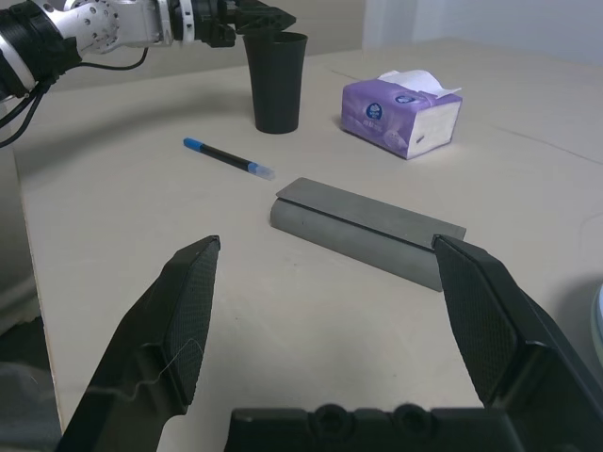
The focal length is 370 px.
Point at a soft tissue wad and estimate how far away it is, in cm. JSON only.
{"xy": [407, 121], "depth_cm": 43.5}
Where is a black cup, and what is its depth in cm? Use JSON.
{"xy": [275, 56], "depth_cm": 44.7}
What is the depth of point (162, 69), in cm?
101.2
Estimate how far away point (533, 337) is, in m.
0.077
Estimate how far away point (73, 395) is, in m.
0.213
